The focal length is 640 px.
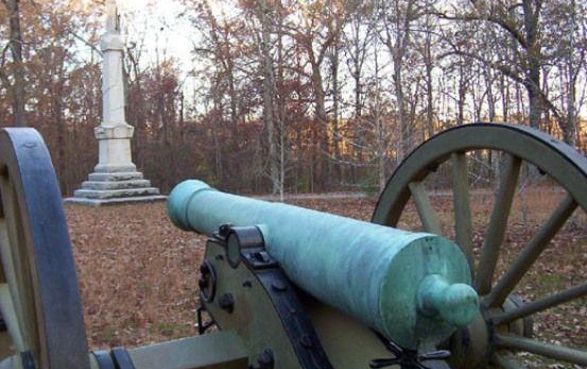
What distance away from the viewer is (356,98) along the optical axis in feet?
70.9

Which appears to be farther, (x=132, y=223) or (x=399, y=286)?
(x=132, y=223)

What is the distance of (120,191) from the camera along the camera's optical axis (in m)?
16.9

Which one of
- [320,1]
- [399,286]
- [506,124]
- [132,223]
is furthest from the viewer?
[320,1]

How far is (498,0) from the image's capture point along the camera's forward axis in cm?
1141

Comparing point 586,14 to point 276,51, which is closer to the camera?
point 586,14

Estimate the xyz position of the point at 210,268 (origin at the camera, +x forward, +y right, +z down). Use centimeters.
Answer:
(261, -34, 34)

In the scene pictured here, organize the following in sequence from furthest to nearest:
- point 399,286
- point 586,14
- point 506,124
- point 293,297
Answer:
point 586,14 → point 506,124 → point 293,297 → point 399,286

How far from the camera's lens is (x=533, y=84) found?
31.6 ft

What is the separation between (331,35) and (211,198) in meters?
20.6

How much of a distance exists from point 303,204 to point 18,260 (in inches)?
608

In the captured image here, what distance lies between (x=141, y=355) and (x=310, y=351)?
63 centimetres

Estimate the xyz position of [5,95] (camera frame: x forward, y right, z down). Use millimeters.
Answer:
(23923, -10808, -3349)

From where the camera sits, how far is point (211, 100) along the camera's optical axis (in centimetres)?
2690

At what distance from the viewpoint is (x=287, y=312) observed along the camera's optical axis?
81.6 inches

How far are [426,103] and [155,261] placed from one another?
53.3 ft

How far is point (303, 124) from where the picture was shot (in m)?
25.4

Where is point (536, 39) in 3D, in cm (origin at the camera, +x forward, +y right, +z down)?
(1123, 421, -250)

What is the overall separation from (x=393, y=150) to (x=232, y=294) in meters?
11.2

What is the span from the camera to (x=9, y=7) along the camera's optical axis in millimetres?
22277

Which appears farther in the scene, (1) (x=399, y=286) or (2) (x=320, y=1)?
(2) (x=320, y=1)

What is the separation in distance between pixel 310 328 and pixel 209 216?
1.06 meters

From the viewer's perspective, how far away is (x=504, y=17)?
41.0 ft
